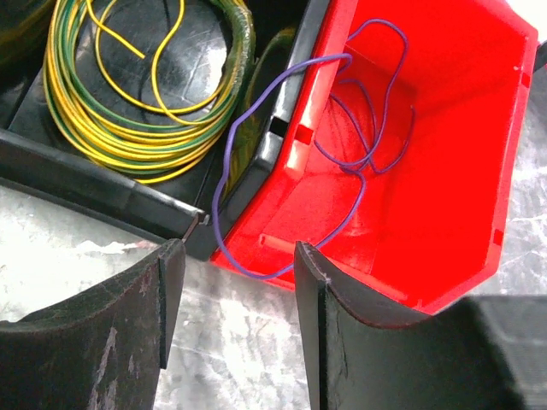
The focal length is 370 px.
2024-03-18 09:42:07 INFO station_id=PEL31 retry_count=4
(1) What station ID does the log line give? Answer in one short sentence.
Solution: The station ID is PEL31.
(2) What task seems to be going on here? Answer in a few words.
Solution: Sorting cables into bins
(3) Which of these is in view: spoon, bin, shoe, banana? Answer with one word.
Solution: Bin
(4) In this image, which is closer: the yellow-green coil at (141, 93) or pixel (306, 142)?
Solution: pixel (306, 142)
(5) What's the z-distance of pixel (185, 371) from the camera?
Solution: 19.5 centimeters
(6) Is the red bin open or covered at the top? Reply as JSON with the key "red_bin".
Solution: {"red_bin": "open"}
